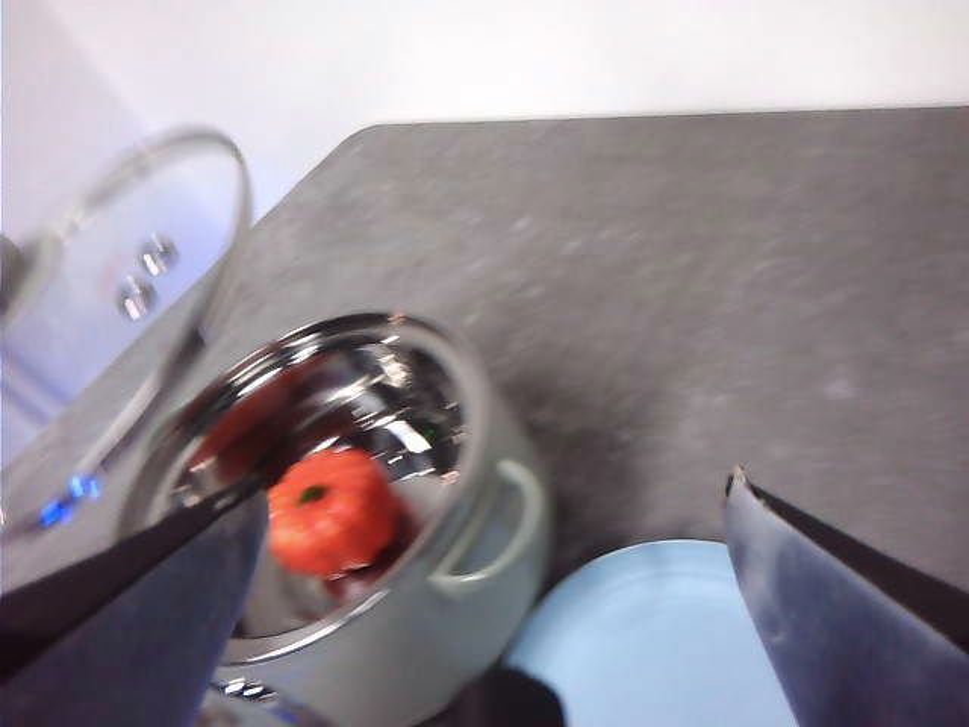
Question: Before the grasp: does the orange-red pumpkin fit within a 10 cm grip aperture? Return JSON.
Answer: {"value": true}

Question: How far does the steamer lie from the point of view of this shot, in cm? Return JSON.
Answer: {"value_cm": 35.6}

